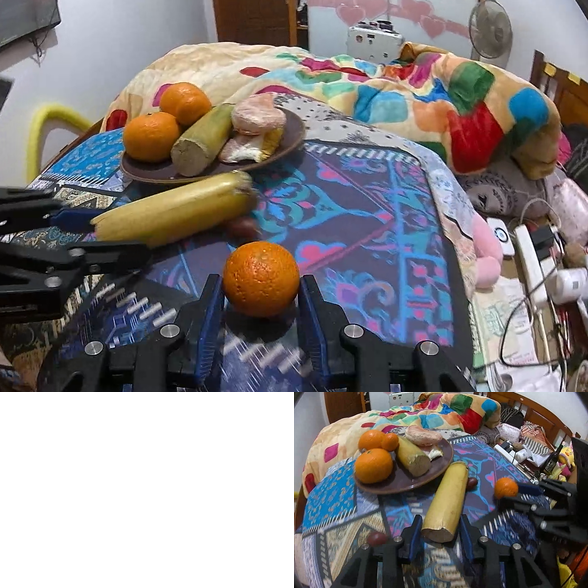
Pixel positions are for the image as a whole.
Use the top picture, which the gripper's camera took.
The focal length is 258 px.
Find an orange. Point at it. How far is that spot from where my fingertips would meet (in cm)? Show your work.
Where the fingertips would meet: at (260, 291), depth ≈ 12.9 cm
Orange: at (261, 277), depth ≈ 10.6 cm
Forward = object depth - fingertip depth = 10.6 - 12.9 = -2.3 cm
Right of the fingertips ≈ 0.0 cm
Down from the fingertips ≈ -1.3 cm
Straight-line distance = √(forward² + right² + down²) = √((-2.3)² + 0.0² + (-1.3)²) = 2.6 cm
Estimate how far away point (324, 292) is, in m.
0.135
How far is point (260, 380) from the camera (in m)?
0.103
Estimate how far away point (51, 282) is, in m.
0.080
